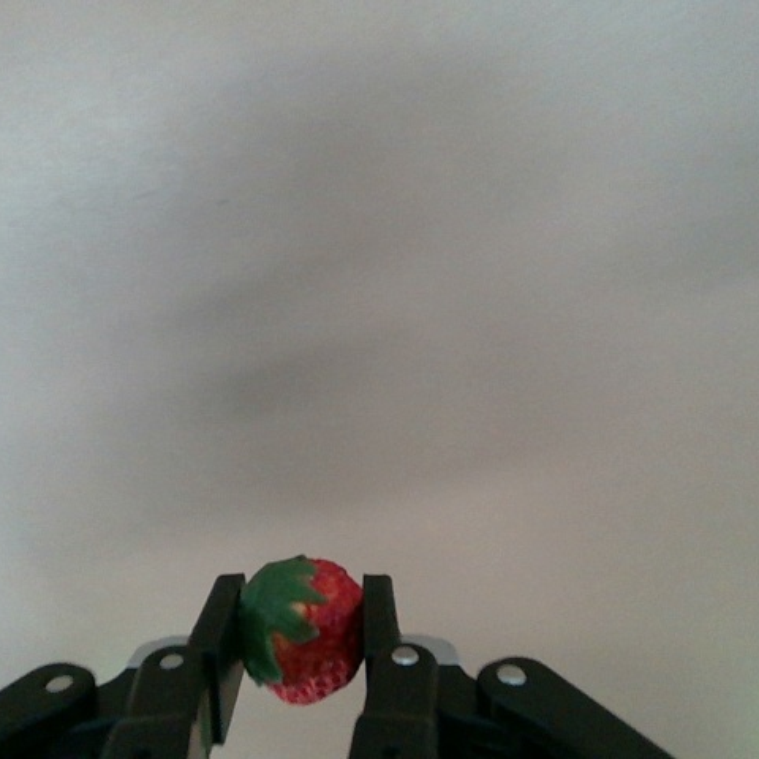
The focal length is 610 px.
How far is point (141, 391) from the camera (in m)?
0.385
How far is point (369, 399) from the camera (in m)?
0.357
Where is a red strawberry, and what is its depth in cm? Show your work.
Position in the image: (299, 615)
Edge pixels: (299, 557), (303, 702)
Span in the image = sqrt((303 - 299)^2 + (702 - 557)^2) = 145 px
Actual span ≈ 3.2 cm
Distance = focal length * actual span / span in the image = 610 * 3.2 / 145 = 13.5 cm
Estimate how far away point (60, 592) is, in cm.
50.7
